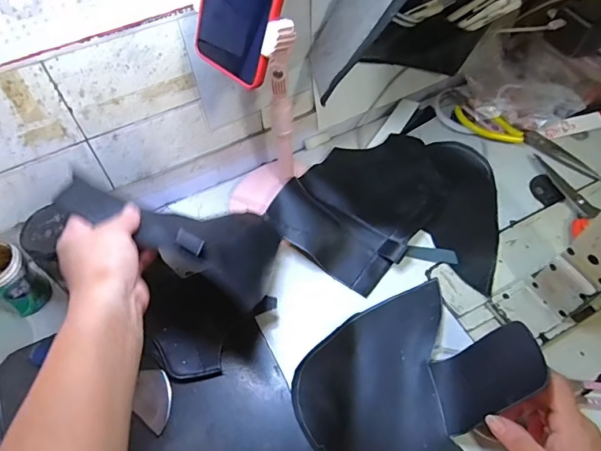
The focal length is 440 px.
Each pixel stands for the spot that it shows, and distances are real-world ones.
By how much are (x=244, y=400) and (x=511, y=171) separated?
443 millimetres

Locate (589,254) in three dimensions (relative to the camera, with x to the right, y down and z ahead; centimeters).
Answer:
(26.4, 2.7, 41.4)

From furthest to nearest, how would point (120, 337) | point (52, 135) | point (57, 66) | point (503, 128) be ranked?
point (503, 128) > point (52, 135) > point (57, 66) > point (120, 337)

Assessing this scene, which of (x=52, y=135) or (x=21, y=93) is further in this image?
(x=52, y=135)

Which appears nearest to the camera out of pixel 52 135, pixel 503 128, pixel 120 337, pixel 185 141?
pixel 120 337

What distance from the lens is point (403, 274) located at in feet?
1.71

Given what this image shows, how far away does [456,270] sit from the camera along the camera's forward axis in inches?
20.19

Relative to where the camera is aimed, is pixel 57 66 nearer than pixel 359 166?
Yes

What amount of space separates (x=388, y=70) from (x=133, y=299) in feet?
1.54

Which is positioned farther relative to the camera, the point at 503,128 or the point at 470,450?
the point at 503,128

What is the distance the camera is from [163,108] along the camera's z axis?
489 millimetres

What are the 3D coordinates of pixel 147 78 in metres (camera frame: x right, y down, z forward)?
(-0.160, -0.153, 0.455)

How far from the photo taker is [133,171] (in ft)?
1.75

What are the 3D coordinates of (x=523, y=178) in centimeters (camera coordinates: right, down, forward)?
(29.1, -6.1, 58.9)

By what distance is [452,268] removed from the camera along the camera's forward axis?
1.687 ft

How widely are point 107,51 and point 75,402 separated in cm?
31.8

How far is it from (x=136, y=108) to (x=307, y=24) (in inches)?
8.37

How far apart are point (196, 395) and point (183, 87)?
0.32m

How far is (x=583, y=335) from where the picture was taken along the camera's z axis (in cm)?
46.3

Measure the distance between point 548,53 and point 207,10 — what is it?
465mm

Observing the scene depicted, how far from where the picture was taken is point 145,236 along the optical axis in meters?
0.36

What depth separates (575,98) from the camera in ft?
2.01

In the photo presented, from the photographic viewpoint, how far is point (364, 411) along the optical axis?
0.42 meters
